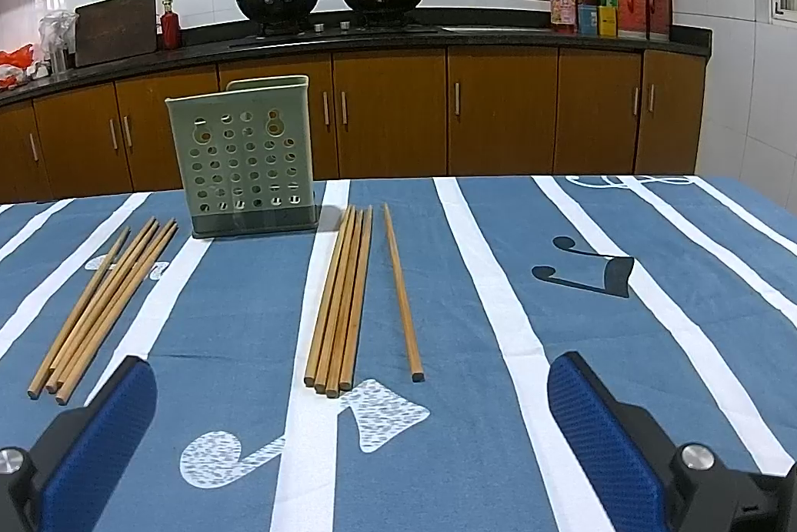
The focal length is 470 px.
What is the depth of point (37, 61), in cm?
183.9
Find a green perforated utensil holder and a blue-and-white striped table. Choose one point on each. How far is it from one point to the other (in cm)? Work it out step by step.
Green perforated utensil holder: pixel (249, 158), depth: about 43.9 cm
Blue-and-white striped table: pixel (665, 312), depth: about 30.2 cm
Offset in the image plane: about 36.2 cm
Depth offset = 43.9 - 30.2 = 13.7 cm
Total distance = sqrt(offset in the image plane^2 + depth offset^2) = sqrt(36.2^2 + 13.7^2) = 38.7 cm
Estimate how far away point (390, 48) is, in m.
1.478
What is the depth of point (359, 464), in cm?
21.8
